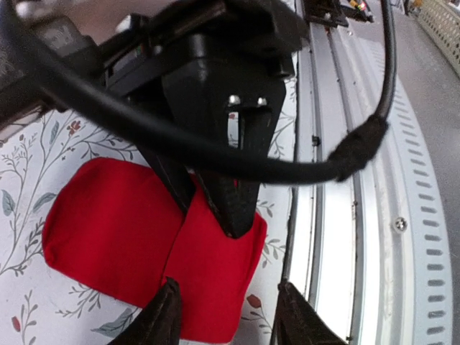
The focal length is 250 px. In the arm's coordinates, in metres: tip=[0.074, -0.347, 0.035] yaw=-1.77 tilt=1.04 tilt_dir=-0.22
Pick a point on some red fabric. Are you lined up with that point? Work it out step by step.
Red fabric: at (118, 236)
Going straight down, the gripper lands at: (228, 294)
Error right in the image: about -0.063 m
Error up in the image: about 0.030 m
Image right, in the arm's axes = (cos(yaw), sin(yaw)) = (cos(-1.77), sin(-1.77)) = (-0.198, -0.980)
Image up, in the arm's axes = (-sin(yaw), cos(yaw)) = (0.980, -0.198)
Move = error right * image right + error up * image up = -0.063 * (-0.198, -0.980) + 0.030 * (0.980, -0.198) = (0.042, 0.056) m
Goal = tip + move = (0.074, -0.347) + (0.042, 0.056) = (0.116, -0.291) m
Length of the move = sqrt(0.042^2 + 0.056^2) = 0.070 m
Lined up (within 0.02 m)? 0.070 >= 0.02, so no
